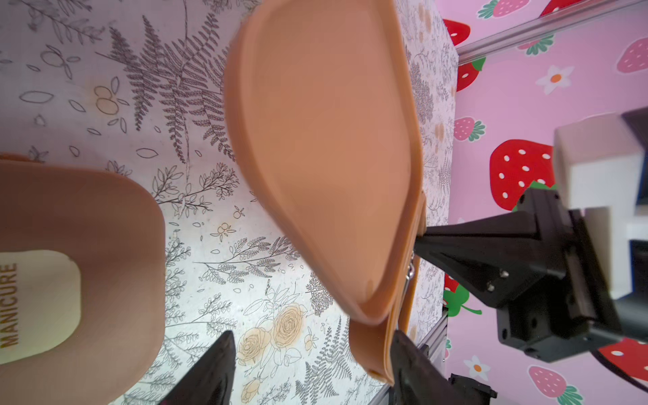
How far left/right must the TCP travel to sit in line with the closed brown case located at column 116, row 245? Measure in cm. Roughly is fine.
9 cm left
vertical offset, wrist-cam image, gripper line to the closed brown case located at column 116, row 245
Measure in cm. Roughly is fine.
3 cm up
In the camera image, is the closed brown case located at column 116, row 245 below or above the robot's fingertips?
above
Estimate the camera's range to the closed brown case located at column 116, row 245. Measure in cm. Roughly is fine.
approximately 10 cm
